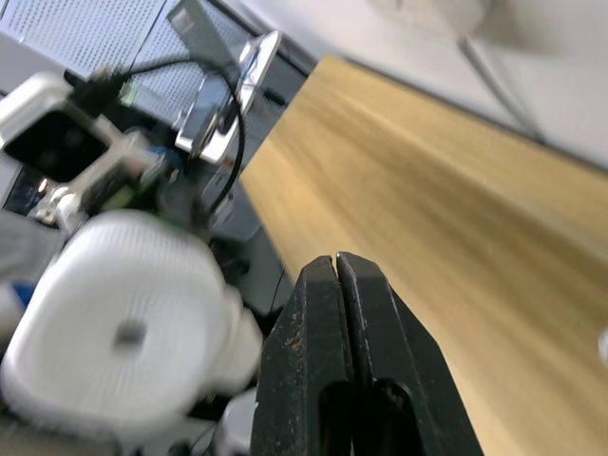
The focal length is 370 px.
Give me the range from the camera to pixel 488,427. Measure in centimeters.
around 27.8 cm
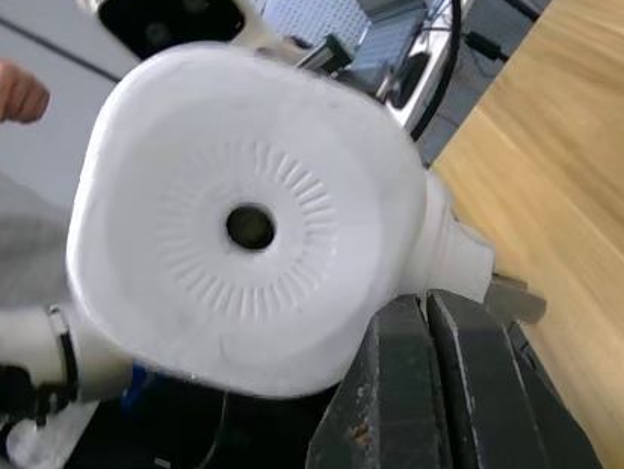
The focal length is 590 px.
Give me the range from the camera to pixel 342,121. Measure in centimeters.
around 9.7 cm
